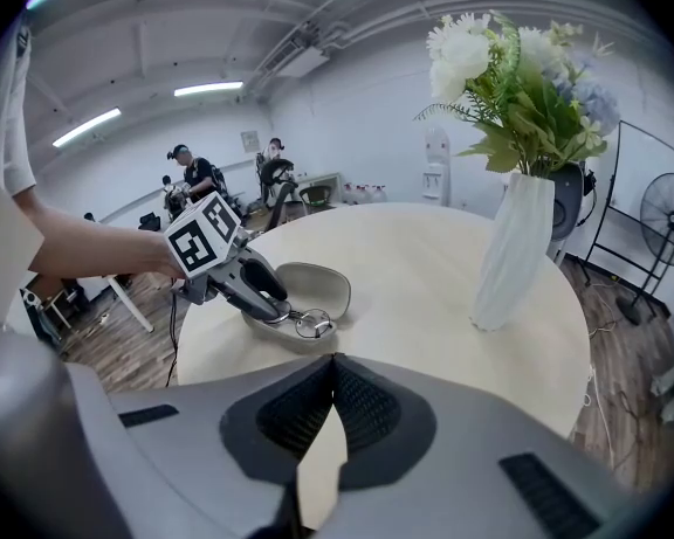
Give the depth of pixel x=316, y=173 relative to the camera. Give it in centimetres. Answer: 357 centimetres
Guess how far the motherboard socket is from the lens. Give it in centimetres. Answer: I don't see the motherboard socket anywhere in the frame.
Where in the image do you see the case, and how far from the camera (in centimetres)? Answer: x=314, y=283, 32 centimetres
